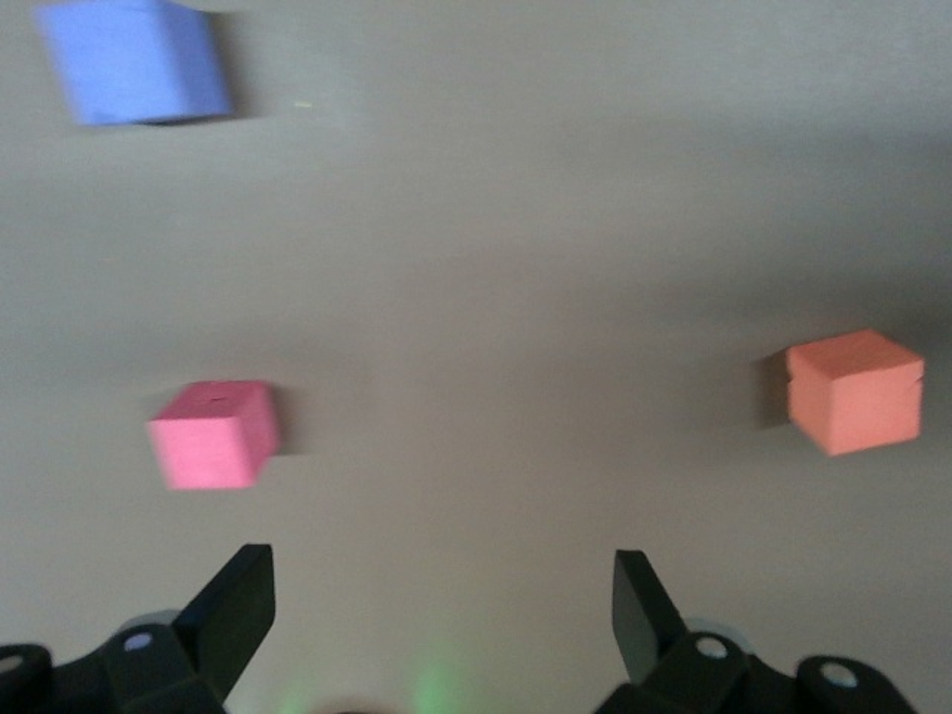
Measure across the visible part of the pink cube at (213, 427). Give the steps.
Real size ≈ 8.2 cm
Edges: (212, 381), (215, 488)
Apparent size = √((215 − 212)² + (488 − 381)²) = 107 px
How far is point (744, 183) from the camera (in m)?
0.38
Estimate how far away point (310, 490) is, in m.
0.49
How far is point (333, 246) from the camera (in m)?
0.41
